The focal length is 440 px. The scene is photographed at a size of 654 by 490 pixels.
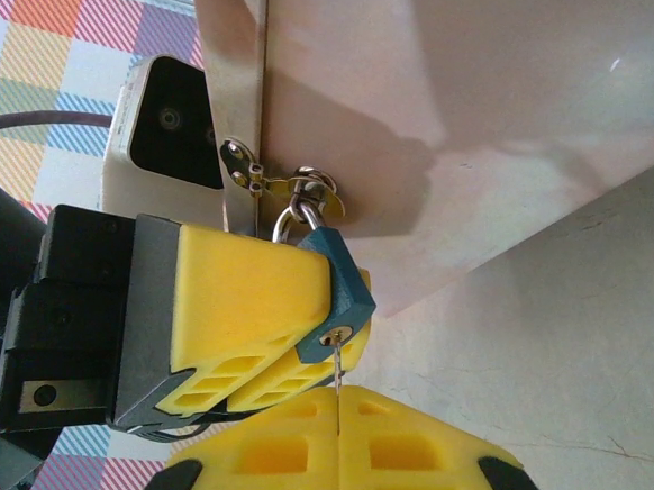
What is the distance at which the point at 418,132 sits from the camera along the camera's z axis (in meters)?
0.10

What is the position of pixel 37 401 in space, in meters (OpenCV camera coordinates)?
(-0.085, 0.046, 0.129)

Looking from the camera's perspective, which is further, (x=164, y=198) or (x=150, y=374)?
(x=164, y=198)

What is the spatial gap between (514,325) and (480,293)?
3.3 cm

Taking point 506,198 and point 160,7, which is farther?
point 160,7

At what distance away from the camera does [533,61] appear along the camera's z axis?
83 mm

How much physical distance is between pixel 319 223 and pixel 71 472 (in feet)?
2.33

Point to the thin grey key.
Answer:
[338,379]

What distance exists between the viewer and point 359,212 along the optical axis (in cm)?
13.5

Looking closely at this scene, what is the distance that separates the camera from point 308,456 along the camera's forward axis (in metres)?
0.07

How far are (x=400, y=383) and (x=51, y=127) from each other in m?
0.64

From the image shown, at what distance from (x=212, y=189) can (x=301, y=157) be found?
0.07 metres

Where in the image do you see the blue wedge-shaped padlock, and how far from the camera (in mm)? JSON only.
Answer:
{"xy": [342, 293], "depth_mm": 97}

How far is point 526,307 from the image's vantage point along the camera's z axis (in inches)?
7.75

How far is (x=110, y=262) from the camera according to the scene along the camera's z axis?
5.52 inches

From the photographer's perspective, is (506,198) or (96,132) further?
(96,132)

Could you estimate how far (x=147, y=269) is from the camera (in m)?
0.12

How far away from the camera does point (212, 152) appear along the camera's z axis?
0.17 m

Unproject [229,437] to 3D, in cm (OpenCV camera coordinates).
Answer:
(-1.6, 3.1, 7.1)
